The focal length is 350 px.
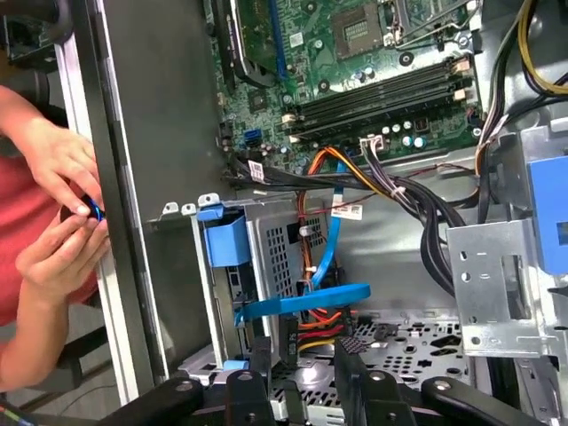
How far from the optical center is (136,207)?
245 millimetres

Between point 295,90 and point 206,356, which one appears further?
point 295,90

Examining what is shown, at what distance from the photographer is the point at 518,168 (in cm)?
15.8

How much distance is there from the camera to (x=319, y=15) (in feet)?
1.067

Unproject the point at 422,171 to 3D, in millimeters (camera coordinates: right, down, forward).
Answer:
(122, -39, 304)

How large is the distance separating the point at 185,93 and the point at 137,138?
97mm

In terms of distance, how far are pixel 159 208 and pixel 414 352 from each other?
22.2cm

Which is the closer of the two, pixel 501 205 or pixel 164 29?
pixel 501 205

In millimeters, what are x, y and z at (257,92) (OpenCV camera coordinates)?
(-25, -128, 362)

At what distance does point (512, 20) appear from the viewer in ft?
0.871

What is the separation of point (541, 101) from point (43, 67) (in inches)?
86.45

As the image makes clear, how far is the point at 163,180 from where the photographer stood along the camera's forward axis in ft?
0.919

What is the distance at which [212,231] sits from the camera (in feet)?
0.751

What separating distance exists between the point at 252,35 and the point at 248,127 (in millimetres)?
94

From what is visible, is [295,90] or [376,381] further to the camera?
[295,90]

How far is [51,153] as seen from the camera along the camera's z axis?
1.554 ft

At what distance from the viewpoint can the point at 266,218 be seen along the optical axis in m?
0.249

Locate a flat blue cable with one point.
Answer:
(311,301)
